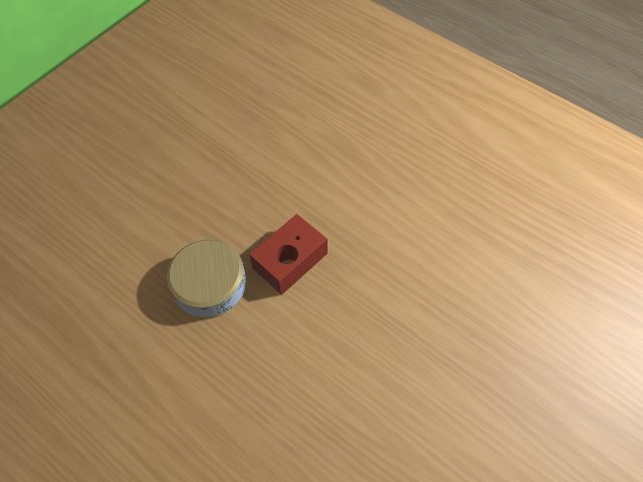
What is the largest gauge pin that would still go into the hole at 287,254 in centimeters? Around 2.5 centimetres
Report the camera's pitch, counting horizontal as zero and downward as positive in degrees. Around 60°
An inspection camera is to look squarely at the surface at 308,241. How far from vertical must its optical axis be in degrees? Around 0°
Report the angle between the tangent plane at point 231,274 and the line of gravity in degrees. Around 90°
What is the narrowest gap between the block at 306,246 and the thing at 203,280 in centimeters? Around 1.0 centimetres
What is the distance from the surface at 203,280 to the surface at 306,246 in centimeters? Around 12.1 centimetres
